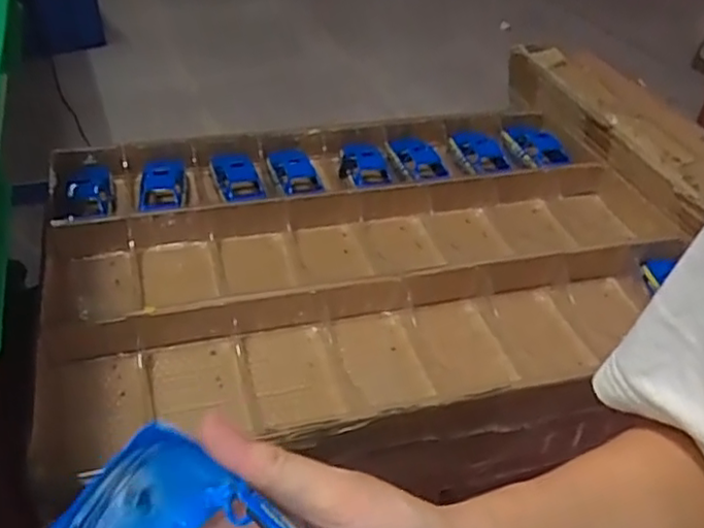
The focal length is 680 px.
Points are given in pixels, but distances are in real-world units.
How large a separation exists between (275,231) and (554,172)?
357 mm

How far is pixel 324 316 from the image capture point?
2.127ft

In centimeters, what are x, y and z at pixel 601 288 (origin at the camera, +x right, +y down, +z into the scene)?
(26.2, 2.5, 72.6)

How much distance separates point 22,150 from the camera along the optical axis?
141.5 centimetres

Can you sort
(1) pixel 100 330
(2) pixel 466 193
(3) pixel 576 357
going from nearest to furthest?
(1) pixel 100 330
(3) pixel 576 357
(2) pixel 466 193

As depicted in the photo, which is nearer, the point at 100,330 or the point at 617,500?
the point at 617,500

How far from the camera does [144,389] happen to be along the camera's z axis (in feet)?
1.801

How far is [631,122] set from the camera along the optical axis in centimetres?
84.0

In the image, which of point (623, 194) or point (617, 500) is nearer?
point (617, 500)

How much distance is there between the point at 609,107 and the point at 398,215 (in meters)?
0.318

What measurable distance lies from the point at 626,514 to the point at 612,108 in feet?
2.196

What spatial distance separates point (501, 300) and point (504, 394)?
6.92 inches

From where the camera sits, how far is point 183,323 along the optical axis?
1.964 ft

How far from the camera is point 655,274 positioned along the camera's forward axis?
2.394 feet

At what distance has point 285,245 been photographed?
744 mm

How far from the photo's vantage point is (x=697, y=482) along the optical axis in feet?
1.134

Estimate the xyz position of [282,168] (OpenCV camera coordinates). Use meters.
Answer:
(-0.086, -0.118, 0.835)

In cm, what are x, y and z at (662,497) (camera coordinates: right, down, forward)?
(14.7, 11.1, 32.9)

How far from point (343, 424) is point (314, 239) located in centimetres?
29.8

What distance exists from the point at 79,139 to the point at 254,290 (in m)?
1.122

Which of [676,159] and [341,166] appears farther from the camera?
[341,166]

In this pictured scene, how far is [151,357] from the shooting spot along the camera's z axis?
599mm

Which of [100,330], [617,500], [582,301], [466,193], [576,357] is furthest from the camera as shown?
[466,193]
